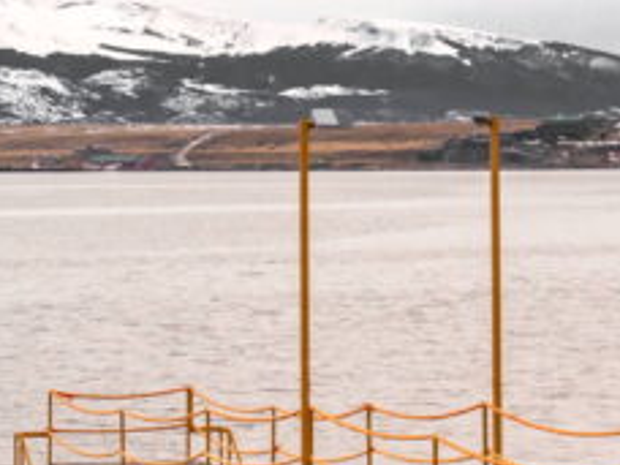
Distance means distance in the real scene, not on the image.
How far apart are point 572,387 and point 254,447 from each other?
1872 cm

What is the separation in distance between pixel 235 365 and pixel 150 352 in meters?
5.41

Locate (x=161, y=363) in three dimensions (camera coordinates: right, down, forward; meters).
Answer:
(-4.83, 4.25, 74.36)

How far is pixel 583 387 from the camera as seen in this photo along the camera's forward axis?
66.6 m

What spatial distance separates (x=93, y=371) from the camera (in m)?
72.8

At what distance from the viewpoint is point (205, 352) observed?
78.7 metres

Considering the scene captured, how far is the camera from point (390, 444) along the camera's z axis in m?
51.5

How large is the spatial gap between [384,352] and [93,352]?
33.2ft

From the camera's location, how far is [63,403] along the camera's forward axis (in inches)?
2434

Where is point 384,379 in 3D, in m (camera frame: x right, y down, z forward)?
(2.27, 4.47, 69.75)

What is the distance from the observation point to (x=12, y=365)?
7383 cm

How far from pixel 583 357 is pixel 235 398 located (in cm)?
1615

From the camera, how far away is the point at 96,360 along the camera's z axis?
76.3 m

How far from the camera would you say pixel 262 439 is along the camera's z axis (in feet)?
173

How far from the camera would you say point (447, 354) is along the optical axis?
3088 inches

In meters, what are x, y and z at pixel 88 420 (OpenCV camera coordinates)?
(-5.59, 4.73, 57.44)
